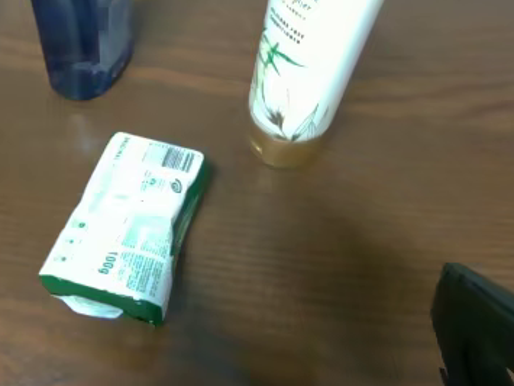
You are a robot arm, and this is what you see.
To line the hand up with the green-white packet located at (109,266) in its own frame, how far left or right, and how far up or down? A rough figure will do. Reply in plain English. Move 0.04 metres left and 0.06 metres down.
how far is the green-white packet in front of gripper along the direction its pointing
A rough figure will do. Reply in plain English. The green-white packet: 0.08 metres.
